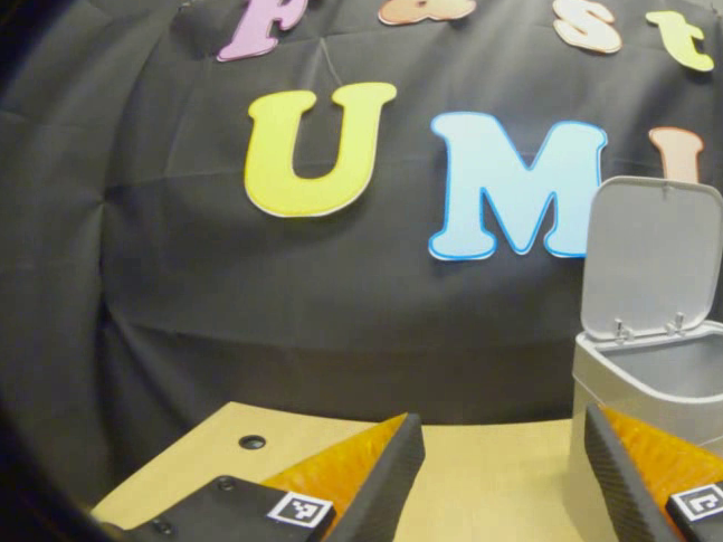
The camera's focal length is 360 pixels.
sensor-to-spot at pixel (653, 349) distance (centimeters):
31.1
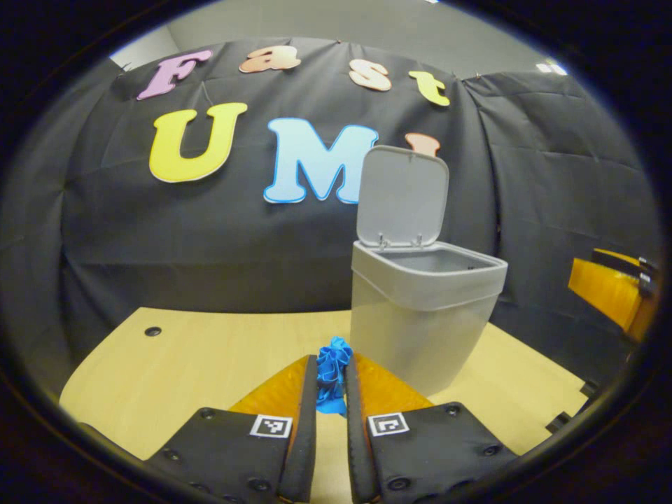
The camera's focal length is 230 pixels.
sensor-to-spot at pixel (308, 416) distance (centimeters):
6.4
